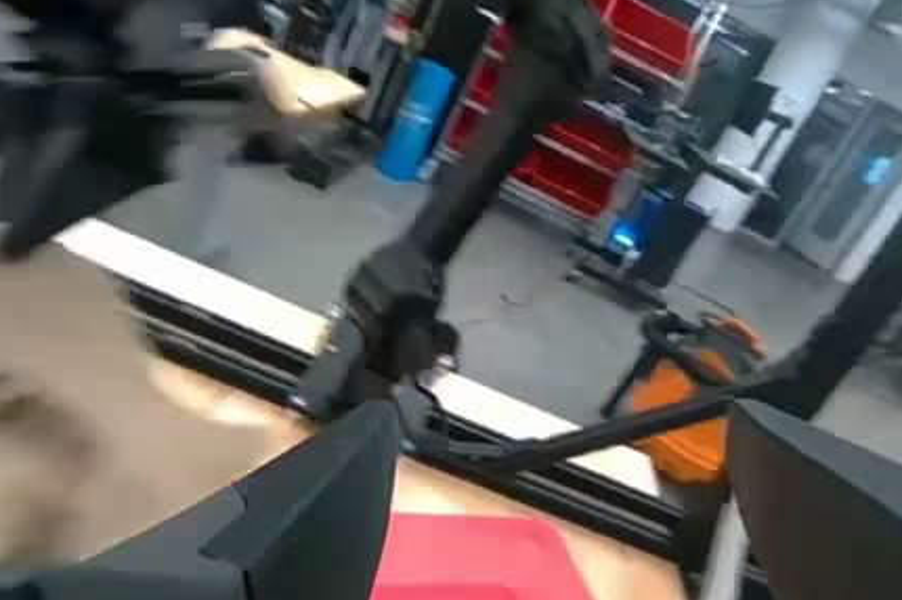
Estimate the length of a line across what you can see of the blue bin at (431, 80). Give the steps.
True size: about 72.4 cm
Edges: (393, 176), (437, 65)
Size in pixels = sqrt((437 - 393)^2 + (176 - 65)^2) = 119 px
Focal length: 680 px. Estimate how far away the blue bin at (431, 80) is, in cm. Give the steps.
Depth = focal length * true size / size in pixels = 680 * 72.4 / 119 = 413.7 cm
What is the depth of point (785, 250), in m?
5.325
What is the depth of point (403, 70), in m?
4.179
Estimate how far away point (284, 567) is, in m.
0.065
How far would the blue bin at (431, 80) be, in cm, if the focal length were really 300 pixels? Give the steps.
Depth = focal length * true size / size in pixels = 300 * 72.4 / 119 = 182.5 cm
